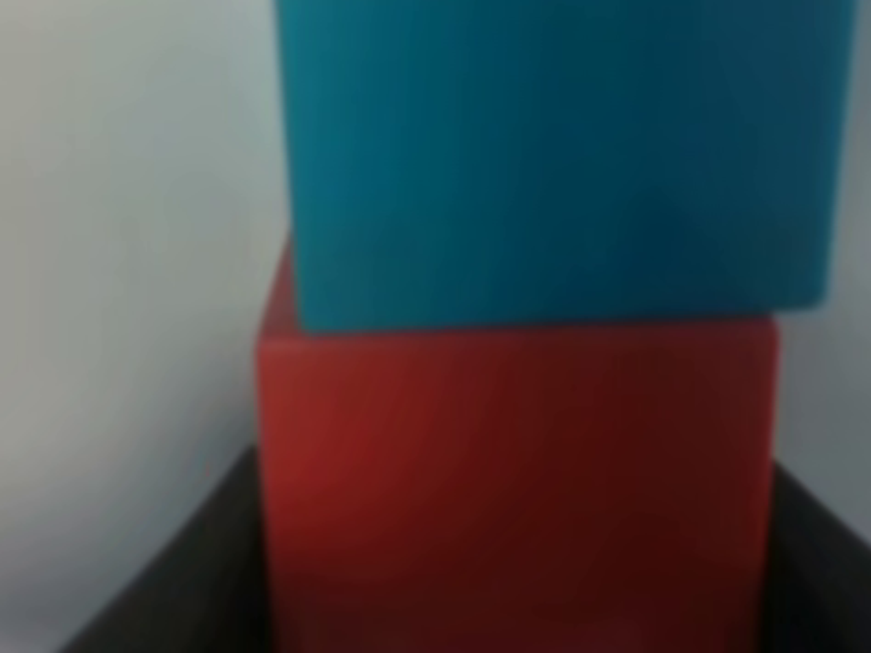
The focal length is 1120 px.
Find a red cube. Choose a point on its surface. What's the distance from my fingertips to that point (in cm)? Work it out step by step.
Where the fingertips would meet: pixel (471, 491), depth ≈ 12.0 cm
Red cube: pixel (531, 488), depth ≈ 9.3 cm
Forward = object depth - fingertip depth = 9.3 - 12.0 = -2.7 cm
Right of the fingertips ≈ 0.4 cm
Down from the fingertips ≈ -0.7 cm
Distance = sqrt(forward^2 + right^2 + down^2) = sqrt((-2.7)^2 + 0.4^2 + (-0.7)^2) = 2.8 cm
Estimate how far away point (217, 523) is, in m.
0.103
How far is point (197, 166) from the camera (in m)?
0.111
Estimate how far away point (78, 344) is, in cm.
11.6
